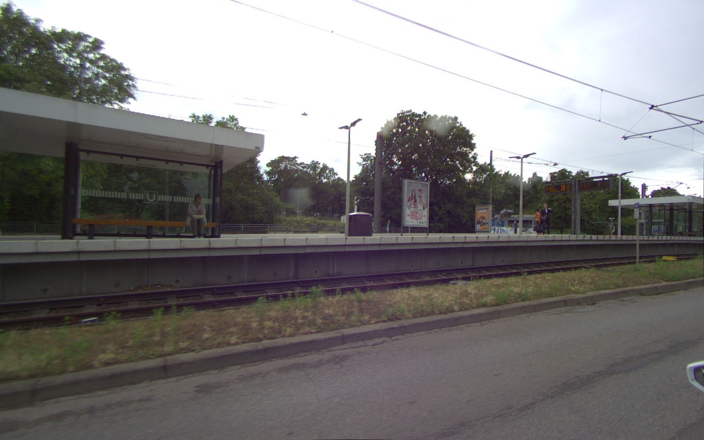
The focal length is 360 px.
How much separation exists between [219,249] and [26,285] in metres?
3.60

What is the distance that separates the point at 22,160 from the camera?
67.0ft

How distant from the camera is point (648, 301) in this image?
756 cm

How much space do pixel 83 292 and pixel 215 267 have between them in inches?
104

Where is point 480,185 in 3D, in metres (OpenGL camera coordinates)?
(15.74, 4.41, -45.01)

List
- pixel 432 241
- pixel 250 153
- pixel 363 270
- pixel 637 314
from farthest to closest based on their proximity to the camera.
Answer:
1. pixel 432 241
2. pixel 363 270
3. pixel 250 153
4. pixel 637 314

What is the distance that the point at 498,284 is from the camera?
7.72 metres

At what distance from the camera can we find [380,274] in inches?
391

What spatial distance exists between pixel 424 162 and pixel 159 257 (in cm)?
3774

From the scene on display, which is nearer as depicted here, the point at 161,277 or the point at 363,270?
the point at 161,277

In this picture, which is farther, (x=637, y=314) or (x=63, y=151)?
(x=63, y=151)

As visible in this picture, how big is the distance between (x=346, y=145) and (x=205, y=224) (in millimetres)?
5822

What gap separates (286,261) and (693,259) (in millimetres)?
15191

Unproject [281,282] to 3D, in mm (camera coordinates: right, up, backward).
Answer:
(-1722, -1350, -8508)

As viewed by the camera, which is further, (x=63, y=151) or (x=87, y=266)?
(x=63, y=151)

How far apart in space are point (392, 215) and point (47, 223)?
3132cm

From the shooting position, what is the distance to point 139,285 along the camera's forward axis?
7945mm

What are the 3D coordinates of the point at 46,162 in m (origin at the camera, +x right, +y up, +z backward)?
(-17.62, 3.27, -20.61)

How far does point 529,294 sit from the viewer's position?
7.10 meters

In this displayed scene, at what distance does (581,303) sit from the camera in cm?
710

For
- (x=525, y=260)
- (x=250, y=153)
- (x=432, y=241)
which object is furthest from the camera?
(x=525, y=260)

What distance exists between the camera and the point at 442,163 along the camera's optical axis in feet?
130

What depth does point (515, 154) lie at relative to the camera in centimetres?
1935
